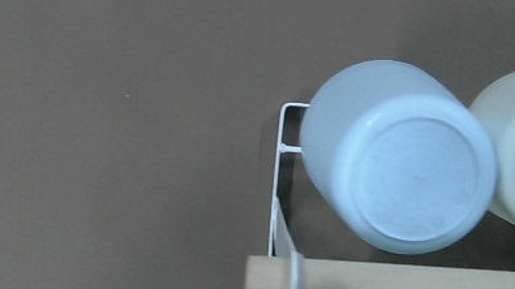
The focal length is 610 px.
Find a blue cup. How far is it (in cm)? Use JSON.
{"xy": [408, 159], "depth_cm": 23.6}
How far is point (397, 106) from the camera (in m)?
0.234
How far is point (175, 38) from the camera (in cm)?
35.9
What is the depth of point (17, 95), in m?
0.353
